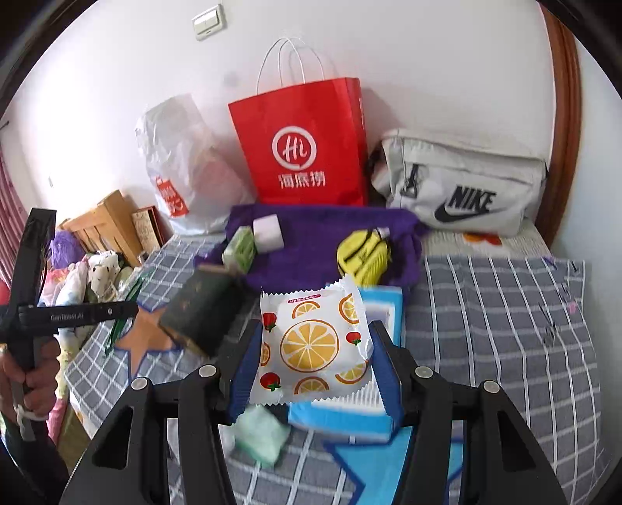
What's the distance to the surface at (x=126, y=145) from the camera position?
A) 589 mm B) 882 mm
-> A
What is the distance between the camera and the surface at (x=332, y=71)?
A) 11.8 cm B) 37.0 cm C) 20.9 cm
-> B
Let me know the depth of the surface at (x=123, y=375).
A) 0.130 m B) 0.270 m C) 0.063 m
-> B
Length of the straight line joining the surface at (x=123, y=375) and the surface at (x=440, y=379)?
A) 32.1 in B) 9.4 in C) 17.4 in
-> C
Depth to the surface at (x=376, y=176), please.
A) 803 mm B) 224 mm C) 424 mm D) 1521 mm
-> C
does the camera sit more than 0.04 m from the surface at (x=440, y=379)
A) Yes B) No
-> A
